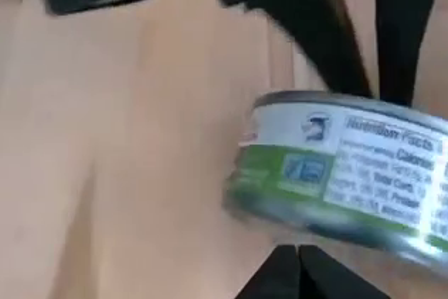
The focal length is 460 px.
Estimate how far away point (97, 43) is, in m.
0.262
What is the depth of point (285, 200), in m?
0.109
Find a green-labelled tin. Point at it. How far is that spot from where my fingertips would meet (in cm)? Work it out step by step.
Where the fingertips would meet: pixel (303, 263), depth ≈ 10.9 cm
Green-labelled tin: pixel (360, 170), depth ≈ 10.5 cm
Ahead = object depth - fingertip depth = 10.5 - 10.9 = -0.4 cm
Right of the fingertips ≈ 1.3 cm
Down from the fingertips ≈ -2.2 cm
Distance = sqrt(ahead^2 + right^2 + down^2) = sqrt((-0.4)^2 + 1.3^2 + (-2.2)^2) = 2.6 cm
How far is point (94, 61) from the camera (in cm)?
25.8
